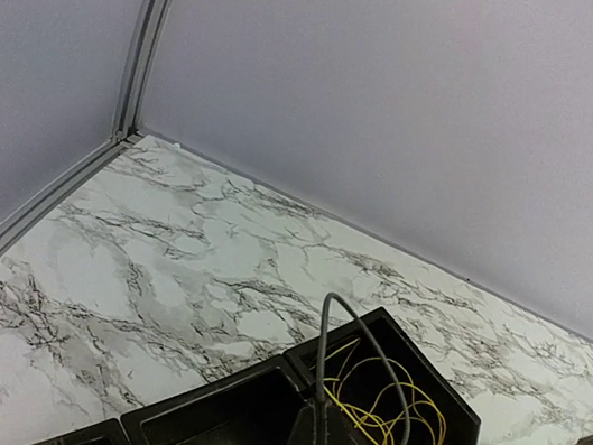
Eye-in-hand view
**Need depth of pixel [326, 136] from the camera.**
Estimated at 542 millimeters.

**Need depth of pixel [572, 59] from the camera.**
Estimated at 403 millimeters.

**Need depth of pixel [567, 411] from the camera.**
Estimated at 423 millimeters.

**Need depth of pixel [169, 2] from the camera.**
Estimated at 467 millimeters.

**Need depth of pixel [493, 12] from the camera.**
Estimated at 402 millimeters.

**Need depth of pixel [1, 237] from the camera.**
Estimated at 313 millimeters.

